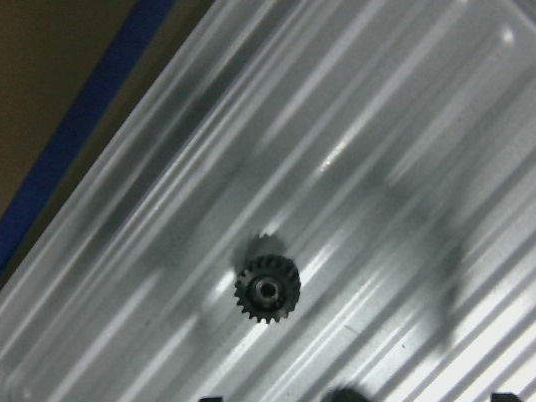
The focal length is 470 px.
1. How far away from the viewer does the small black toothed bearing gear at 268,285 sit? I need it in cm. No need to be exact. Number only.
15
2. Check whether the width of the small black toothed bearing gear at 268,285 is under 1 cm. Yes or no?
no
